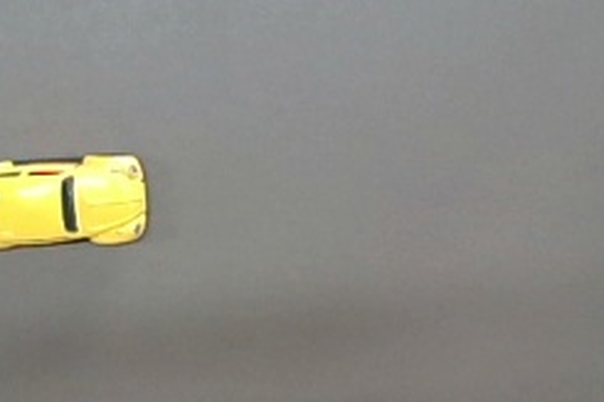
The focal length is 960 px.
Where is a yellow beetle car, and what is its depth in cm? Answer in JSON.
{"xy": [87, 198], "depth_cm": 50.2}
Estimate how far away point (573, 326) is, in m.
0.540
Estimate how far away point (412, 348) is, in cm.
54.3
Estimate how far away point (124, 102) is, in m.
0.518
